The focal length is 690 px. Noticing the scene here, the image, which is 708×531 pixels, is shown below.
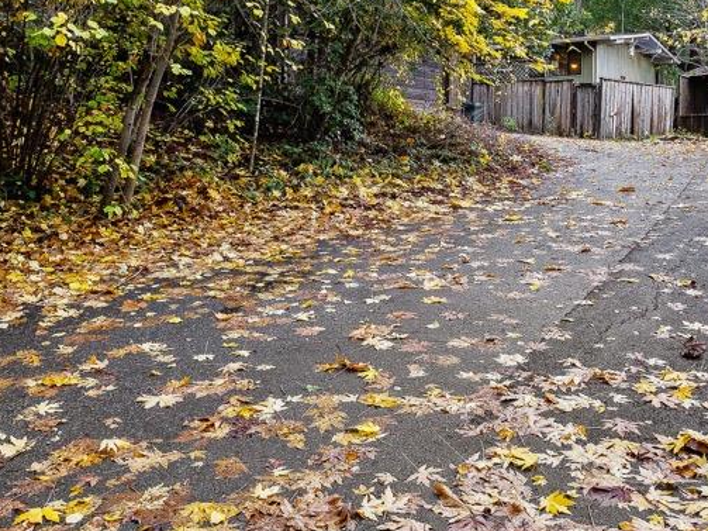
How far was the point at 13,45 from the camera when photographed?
6.67 metres

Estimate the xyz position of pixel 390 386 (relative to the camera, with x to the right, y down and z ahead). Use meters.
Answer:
(0.22, 0.64, 3.99)

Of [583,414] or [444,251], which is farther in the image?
[444,251]

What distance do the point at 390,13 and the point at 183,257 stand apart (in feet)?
18.1

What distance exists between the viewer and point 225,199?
338 inches

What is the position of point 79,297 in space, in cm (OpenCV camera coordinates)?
(-210, 20, 552)

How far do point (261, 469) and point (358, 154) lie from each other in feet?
27.5

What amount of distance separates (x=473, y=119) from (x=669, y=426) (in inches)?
705

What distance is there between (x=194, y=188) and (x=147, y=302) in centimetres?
329

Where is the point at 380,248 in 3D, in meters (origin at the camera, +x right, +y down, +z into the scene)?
(0.30, -0.22, 7.17)

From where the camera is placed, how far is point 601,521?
2.80m

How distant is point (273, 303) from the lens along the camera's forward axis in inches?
213

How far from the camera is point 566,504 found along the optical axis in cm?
290

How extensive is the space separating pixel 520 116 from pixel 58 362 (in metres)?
20.2

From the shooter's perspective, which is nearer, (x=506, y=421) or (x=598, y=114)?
(x=506, y=421)

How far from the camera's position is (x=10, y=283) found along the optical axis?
5.71 meters

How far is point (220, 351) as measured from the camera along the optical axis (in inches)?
177

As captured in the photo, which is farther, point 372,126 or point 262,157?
point 372,126

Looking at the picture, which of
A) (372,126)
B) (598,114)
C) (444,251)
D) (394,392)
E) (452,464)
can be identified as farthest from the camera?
(598,114)

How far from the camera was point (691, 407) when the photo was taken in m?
3.64

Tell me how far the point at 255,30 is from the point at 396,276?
5.39 metres

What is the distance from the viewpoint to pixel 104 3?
6360mm

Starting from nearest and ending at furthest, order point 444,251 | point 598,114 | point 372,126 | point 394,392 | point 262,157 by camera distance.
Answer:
point 394,392 → point 444,251 → point 262,157 → point 372,126 → point 598,114
